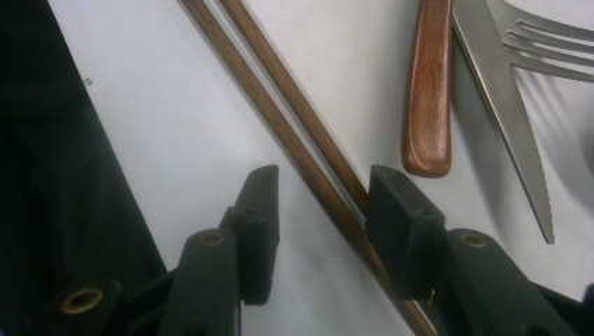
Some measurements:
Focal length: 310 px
In this image, the depth of pixel <62, 81> is roughly 17.1 cm.
The camera sees pixel <194, 178> at a depth of 11.8 cm.
The Euclidean distance from pixel <299, 272> to pixel <62, 81> measures 17.0 cm.
Judging by eye, pixel <493, 13> is 12.0 cm from the camera.
The distance between the camera and pixel <299, 272> comes out to 11.6 cm.
